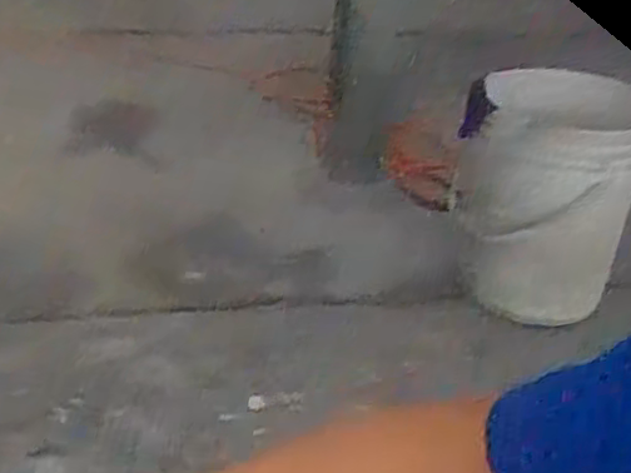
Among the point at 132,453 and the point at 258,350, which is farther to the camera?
the point at 258,350

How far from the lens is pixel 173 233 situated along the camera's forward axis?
5.844 feet

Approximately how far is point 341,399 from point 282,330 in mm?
143

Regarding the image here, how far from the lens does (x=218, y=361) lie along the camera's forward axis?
129.1cm

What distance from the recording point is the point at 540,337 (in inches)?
59.43

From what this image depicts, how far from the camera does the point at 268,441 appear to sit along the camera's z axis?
124.7 cm

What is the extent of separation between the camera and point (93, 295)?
72.46 inches

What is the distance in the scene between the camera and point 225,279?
170.7 cm

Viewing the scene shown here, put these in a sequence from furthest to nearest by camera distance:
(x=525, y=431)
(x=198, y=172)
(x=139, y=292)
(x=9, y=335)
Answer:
(x=139, y=292) > (x=198, y=172) > (x=9, y=335) > (x=525, y=431)

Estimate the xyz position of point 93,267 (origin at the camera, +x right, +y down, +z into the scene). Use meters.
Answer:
(-0.474, 0.065, 1.820)

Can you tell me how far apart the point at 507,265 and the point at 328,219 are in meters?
0.49

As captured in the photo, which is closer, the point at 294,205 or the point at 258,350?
the point at 258,350

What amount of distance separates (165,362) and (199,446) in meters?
0.16

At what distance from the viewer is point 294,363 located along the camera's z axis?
131.3 centimetres

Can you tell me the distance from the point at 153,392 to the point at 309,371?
0.780 feet

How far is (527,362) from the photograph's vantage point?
5.005ft

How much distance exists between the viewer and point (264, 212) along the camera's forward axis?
180.3cm

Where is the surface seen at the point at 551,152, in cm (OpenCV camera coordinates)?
(34.4, -12.3, 126.3)

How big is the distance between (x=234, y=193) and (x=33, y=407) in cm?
67.8

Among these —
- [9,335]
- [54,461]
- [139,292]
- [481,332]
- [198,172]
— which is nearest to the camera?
[54,461]

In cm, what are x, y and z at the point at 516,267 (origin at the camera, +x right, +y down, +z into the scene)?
(32.4, 5.0, 139.8)

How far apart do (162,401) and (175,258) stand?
63.6 centimetres

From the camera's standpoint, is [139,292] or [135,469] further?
[139,292]
